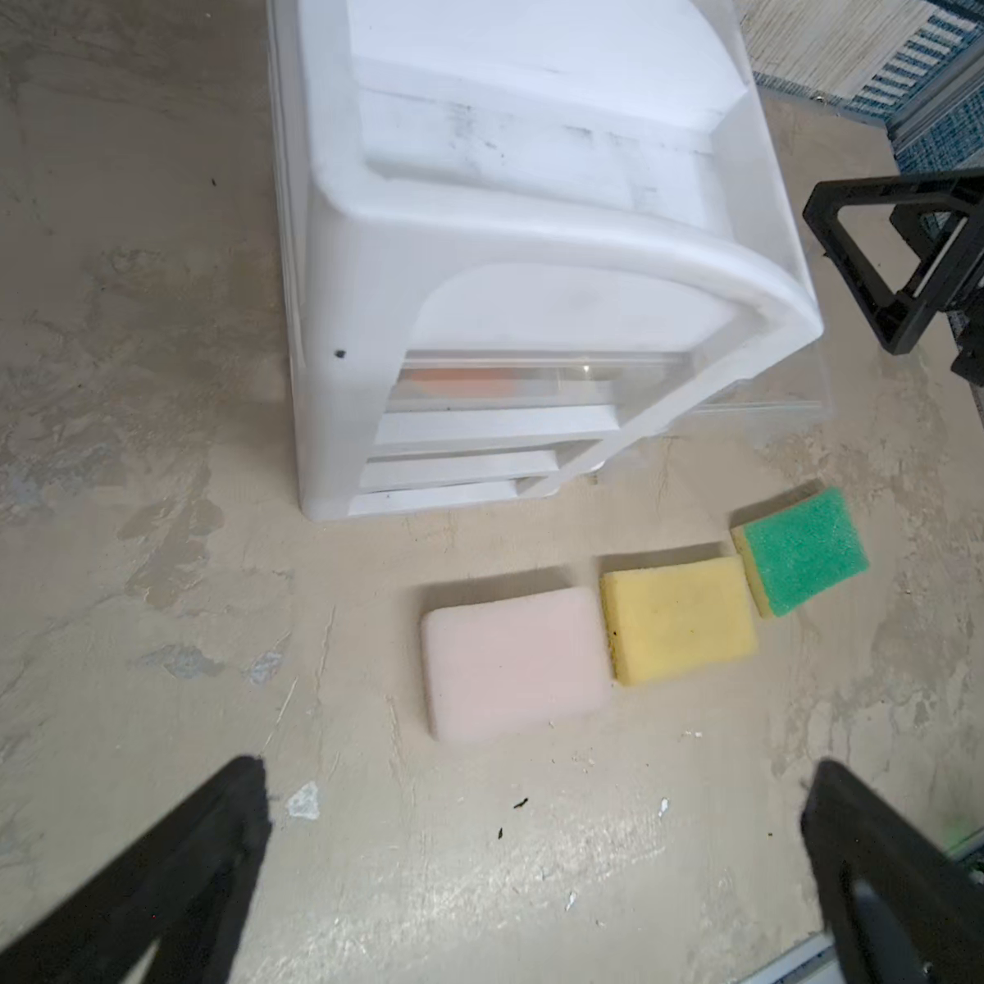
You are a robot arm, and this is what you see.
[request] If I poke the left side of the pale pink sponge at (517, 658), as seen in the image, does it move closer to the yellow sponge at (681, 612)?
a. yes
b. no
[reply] a. yes
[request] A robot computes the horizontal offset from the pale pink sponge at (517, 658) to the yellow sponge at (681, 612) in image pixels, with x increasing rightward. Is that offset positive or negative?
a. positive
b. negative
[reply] a. positive
